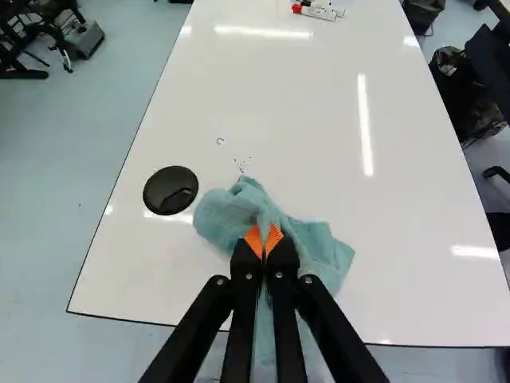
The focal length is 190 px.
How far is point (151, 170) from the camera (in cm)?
32.6
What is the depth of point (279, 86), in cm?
39.9
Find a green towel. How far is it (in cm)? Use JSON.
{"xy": [225, 213], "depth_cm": 18.4}
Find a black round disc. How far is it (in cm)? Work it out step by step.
Location: (170, 189)
Edge pixels: (143, 190), (198, 190)
Span in the image = 198 − 143 = 55 px
Actual span ≈ 8.9 cm
Depth = focal length × actual span ÷ span in the image = 190 × 8.9 ÷ 55 = 30.7 cm
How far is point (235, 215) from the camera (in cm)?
18.2
